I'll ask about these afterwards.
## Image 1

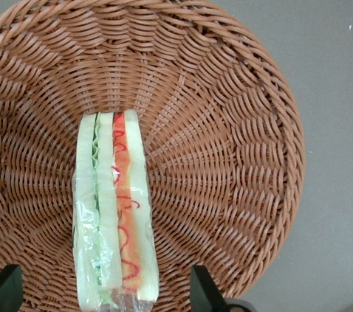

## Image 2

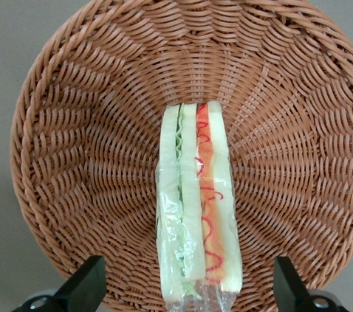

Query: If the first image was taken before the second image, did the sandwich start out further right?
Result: no
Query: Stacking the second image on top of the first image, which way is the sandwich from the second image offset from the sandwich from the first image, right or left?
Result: right
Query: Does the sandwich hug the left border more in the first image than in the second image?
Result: yes
